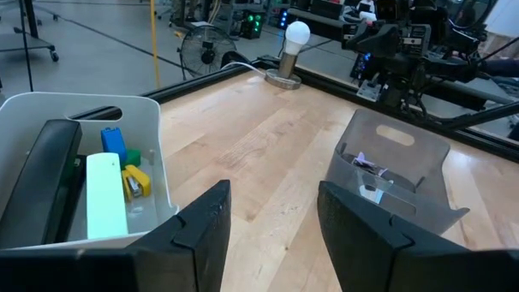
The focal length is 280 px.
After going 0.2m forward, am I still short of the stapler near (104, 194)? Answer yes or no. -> no
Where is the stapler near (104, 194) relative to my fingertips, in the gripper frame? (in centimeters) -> left by 12.7cm, down by 6.3cm, forward by 10.0cm
